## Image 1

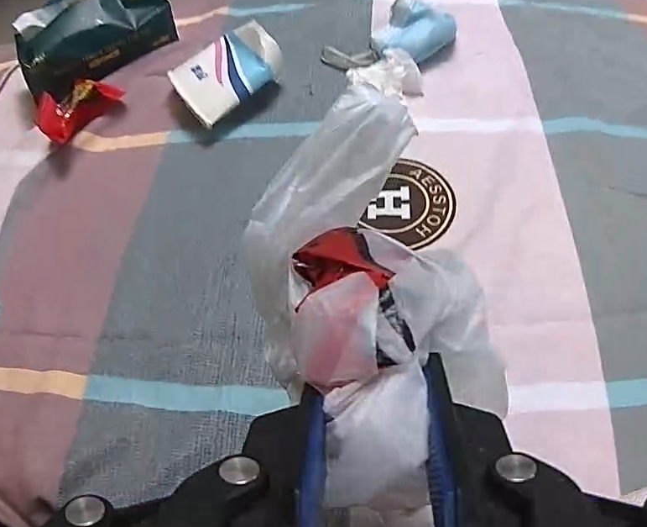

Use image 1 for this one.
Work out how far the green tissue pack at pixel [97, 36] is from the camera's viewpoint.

41.9cm

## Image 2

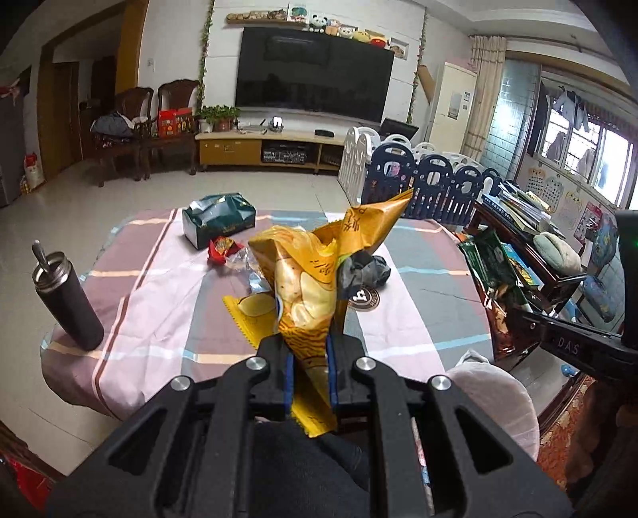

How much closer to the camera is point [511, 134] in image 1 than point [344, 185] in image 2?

184.3cm

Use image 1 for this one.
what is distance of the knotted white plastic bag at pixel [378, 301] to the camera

10.8cm

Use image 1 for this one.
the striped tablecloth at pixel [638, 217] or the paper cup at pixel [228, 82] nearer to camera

the striped tablecloth

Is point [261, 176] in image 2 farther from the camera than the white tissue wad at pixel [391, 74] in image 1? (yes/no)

yes

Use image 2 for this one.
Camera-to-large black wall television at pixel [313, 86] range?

219.6cm

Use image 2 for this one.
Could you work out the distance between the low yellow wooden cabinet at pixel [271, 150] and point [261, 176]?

28.9cm

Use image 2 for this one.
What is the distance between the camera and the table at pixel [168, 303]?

37.0cm

